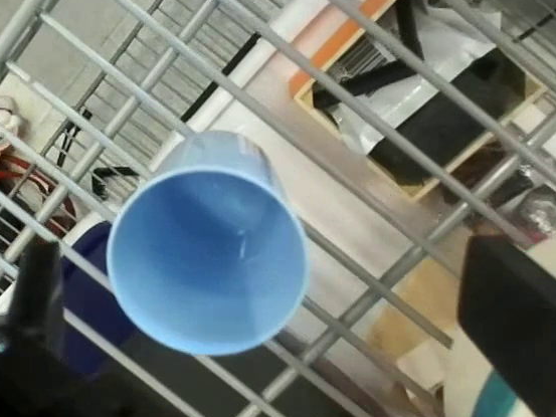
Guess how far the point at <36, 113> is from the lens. I'd estimate 0.949 m.
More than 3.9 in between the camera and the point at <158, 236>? Yes.
